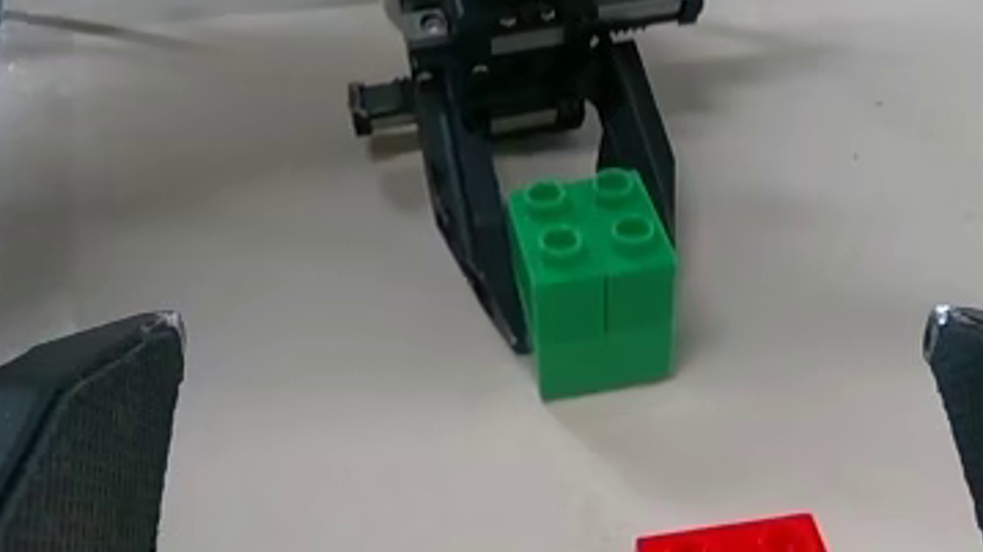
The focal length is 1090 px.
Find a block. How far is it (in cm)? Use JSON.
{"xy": [597, 267], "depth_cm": 21.9}
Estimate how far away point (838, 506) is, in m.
0.221
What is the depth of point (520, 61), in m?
0.278
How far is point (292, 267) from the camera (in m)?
0.281
